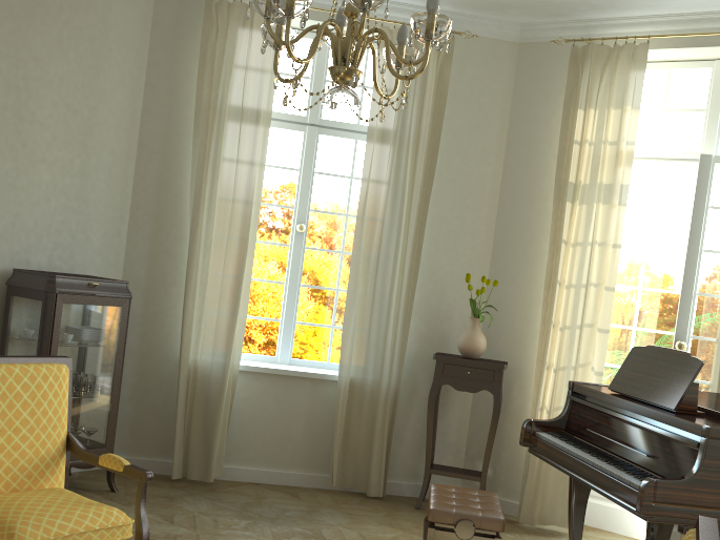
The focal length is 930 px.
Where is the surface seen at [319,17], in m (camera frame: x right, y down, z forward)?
(-0.30, -1.83, 6.84)

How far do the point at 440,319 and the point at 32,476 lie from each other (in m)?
3.79

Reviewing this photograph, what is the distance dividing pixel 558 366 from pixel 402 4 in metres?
2.82

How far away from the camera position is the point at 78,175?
6238 millimetres

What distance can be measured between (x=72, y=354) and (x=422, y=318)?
2609mm

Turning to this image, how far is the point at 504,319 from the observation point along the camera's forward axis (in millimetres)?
6982

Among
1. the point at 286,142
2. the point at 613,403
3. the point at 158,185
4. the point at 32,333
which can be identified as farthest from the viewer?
the point at 286,142

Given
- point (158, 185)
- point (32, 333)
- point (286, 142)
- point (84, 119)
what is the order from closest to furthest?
point (32, 333)
point (84, 119)
point (158, 185)
point (286, 142)

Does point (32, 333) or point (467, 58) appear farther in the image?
point (467, 58)

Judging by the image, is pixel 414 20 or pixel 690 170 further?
pixel 690 170

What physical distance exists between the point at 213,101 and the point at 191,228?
90 cm

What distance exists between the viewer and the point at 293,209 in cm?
714

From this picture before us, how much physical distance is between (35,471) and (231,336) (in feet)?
8.87

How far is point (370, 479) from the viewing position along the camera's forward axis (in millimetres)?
6726

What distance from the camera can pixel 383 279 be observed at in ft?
22.2

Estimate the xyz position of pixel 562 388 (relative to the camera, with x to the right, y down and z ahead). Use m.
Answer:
(1.41, 0.82, 6.49)

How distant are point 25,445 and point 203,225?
2.97 meters

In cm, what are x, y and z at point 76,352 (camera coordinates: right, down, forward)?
(-174, 51, 568)

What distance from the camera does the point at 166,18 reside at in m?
6.65

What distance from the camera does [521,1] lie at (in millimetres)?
6470

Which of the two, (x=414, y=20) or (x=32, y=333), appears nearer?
(x=414, y=20)

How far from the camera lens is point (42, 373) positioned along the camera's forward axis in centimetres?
390

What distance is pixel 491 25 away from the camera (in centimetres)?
699
